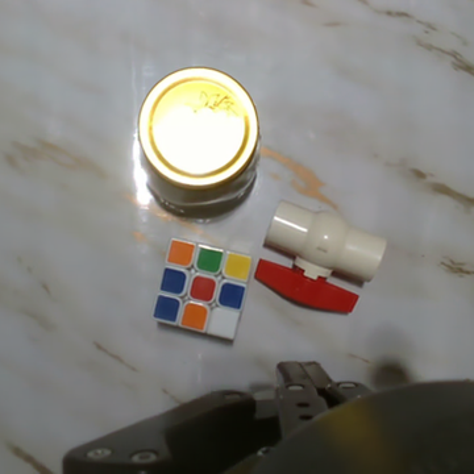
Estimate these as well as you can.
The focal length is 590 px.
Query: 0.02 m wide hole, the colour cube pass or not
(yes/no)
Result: no
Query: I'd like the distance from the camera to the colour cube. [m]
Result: about 0.376 m
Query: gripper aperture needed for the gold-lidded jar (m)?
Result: about 0.068 m
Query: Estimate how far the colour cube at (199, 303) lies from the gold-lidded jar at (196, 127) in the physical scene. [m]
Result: about 0.110 m
